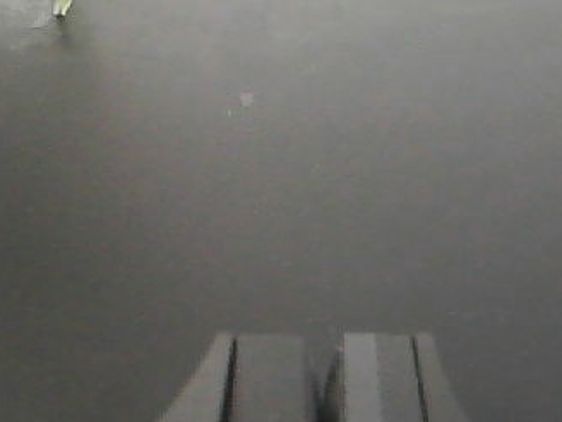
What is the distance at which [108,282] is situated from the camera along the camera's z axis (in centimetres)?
34.1

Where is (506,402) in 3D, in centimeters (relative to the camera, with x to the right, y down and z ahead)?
(7.2, 6.1, 27.2)

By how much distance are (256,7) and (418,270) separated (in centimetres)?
27.9

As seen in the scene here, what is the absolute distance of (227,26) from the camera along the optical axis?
52.9 cm

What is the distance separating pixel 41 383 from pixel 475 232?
17.5 centimetres

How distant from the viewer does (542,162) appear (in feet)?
1.25

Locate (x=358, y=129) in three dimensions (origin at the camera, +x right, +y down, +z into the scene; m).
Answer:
(0.039, -0.040, 0.416)

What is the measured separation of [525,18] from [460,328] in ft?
0.88

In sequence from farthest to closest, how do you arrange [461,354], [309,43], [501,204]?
[309,43] → [501,204] → [461,354]

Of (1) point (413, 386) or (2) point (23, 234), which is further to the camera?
(2) point (23, 234)

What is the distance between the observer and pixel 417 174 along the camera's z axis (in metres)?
0.38

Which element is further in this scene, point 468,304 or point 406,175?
point 406,175

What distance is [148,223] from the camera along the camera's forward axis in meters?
0.37

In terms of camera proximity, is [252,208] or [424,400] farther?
[252,208]

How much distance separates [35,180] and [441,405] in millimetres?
337

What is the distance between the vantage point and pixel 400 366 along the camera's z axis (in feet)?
0.35

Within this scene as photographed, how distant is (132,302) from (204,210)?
62 mm

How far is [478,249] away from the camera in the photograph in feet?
1.10

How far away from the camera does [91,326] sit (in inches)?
12.63

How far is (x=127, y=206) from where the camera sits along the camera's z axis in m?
0.38

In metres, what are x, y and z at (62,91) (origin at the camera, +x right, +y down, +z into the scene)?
(-0.121, -0.066, 0.476)

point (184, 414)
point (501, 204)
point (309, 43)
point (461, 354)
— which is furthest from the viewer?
point (309, 43)

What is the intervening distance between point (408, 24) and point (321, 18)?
5.6 cm
